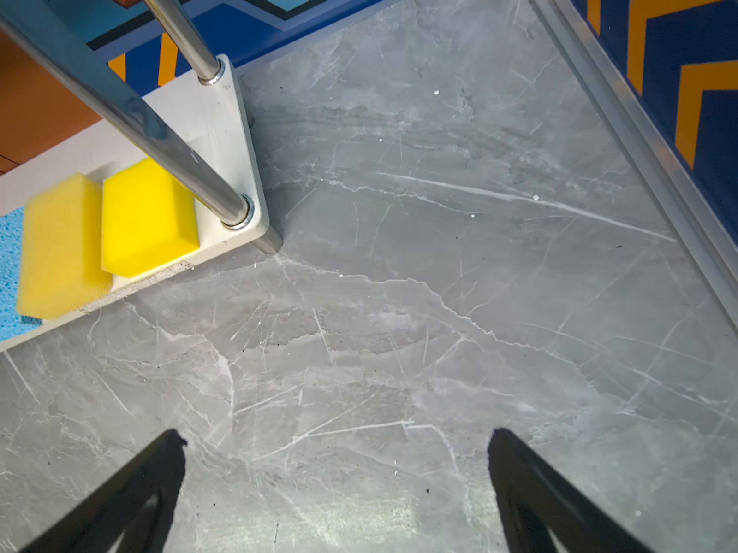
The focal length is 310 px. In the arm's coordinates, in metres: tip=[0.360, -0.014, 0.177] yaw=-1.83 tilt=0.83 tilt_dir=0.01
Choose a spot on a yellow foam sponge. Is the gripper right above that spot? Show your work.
Yellow foam sponge: pixel (64, 279)
Going straight down, the gripper lands at: (389, 405)
Gap right in the image ~ -0.247 m
Gap up in the image ~ 0.092 m
Image right, in the arm's axes = (cos(yaw), sin(yaw)) = (cos(-1.83), sin(-1.83)) = (-0.256, -0.967)
Image up, in the arm's axes = (-sin(yaw), cos(yaw)) = (0.967, -0.256)
Move = gap right * image right + gap up * image up = -0.247 * (-0.256, -0.967) + 0.092 * (0.967, -0.256) = (0.152, 0.215) m
New position = tip + move = (0.360, -0.014) + (0.152, 0.215) = (0.512, 0.201) m
Length of the move = sqrt(0.152**2 + 0.215**2) = 0.263 m
Lined up (within 0.02 m)? 0.263 >= 0.02, so no
